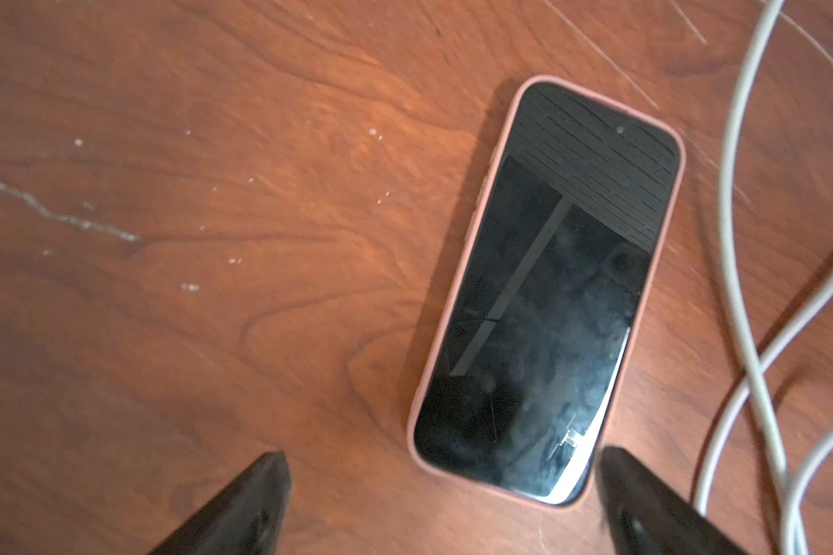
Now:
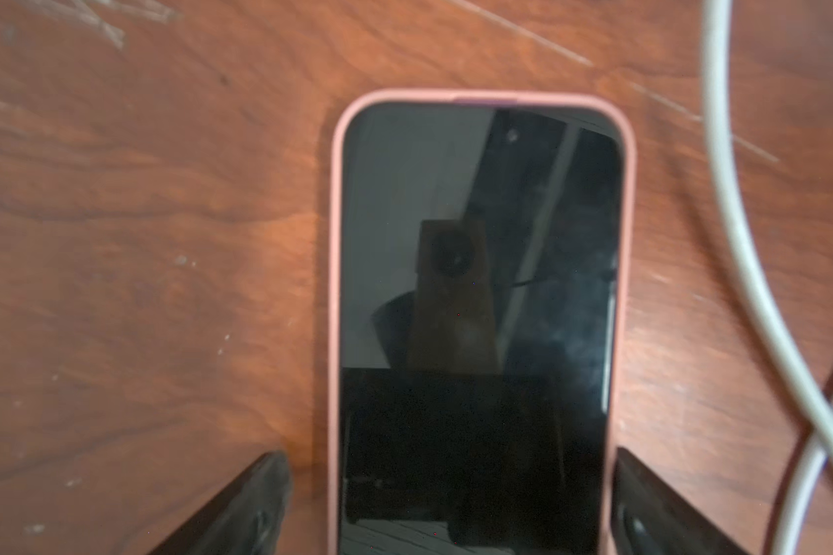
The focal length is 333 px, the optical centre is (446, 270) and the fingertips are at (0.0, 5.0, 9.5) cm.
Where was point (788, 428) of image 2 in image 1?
[729, 371]
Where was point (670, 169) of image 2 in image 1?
[691, 186]
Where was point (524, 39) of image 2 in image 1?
[624, 80]
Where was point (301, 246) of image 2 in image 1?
[456, 152]
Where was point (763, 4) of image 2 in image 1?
[757, 111]
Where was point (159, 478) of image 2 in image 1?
[302, 277]
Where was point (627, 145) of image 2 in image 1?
[682, 158]
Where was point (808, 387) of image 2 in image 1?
[748, 340]
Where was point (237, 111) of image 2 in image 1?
[440, 54]
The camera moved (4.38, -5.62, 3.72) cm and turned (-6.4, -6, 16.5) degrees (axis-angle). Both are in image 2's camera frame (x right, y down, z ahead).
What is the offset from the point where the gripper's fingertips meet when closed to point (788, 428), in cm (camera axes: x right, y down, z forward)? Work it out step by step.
Same point in image 1: (729, 371)
Lens distortion: small
With the camera's turn undone = (729, 371) rotated by (6.4, 6, -16.5) degrees = (804, 244)
Disparity in y = 244 - 428 = -184 px
Pixels from centre = 244 - 270 = -26 px
Depth = (focal length * move down - pixels from centre * move ahead) / disparity = (333 * (-5.62) - (-26) * 3.72) / (-184) = (-1871.46 - (-96.72)) / (-184) = -1774.74 / (-184) = 9.6 cm
Right of the camera ≈ 9.9 cm
Down from the camera ≈ 4.3 cm
Offset = (right, down, depth) - fingertips = (9.9, 4.3, 9.6) - (0.0, 5.0, 9.5) = (9.9, -0.7, 0.1) cm
If I closed now, would that point be between the fingertips? no
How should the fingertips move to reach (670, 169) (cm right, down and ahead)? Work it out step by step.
Same point in image 1: (691, 186)
Lens distortion: small
With the camera's turn undone = (691, 186) rotated by (6.4, 6, -16.5) degrees = (718, 54)
Disparity in y = 54 - 169 = -115 px
Pixels from centre = 54 - 270 = -216 px
Depth = (focal length * move down - pixels from centre * move ahead) / disparity = (333 * (-5.62) - (-216) * 3.72) / (-115) = (-1871.46 - (-803.52)) / (-115) = -1067.94 / (-115) = 9.3 cm
Right of the camera = (x - centre x) * depth / focal length = (670 - 446) * 9.3 / 333 = 6.3 cm
Down from the camera = (y - centre y) * depth / focal length = (169 - 270) * 9.3 / 333 = -2.8 cm
Offset = (right, down, depth) - fingertips = (6.3, -2.8, 9.3) - (0.0, 5.0, 9.5) = (6.3, -7.8, -0.2) cm
If I closed now, would that point be between the fingertips? no
